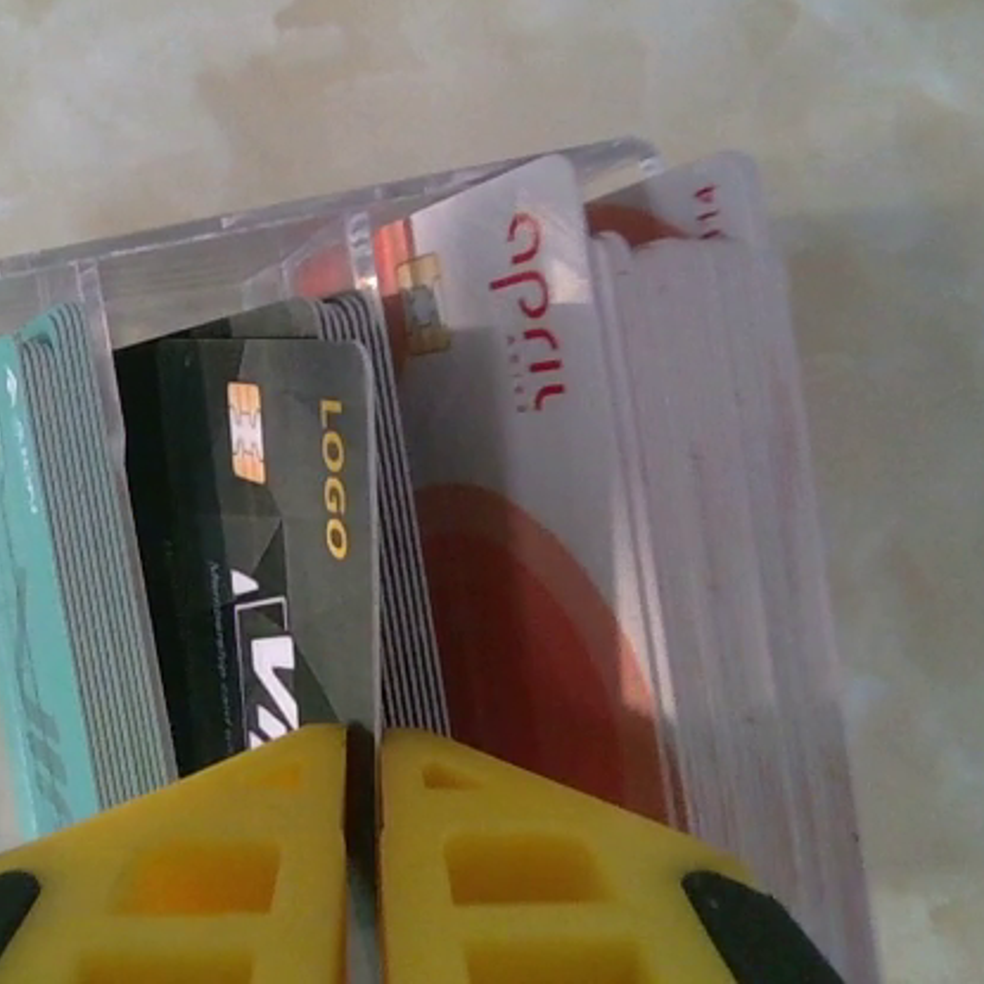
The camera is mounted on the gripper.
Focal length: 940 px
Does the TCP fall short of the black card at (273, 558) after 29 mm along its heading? No
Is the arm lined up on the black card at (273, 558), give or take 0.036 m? Yes
